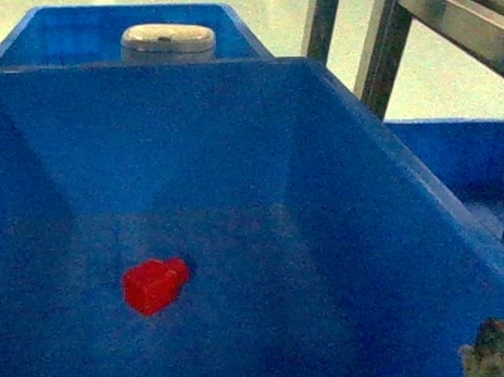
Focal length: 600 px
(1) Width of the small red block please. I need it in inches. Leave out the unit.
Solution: 1.7
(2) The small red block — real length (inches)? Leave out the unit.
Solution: 2.5
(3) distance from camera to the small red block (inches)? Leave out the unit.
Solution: 20.3
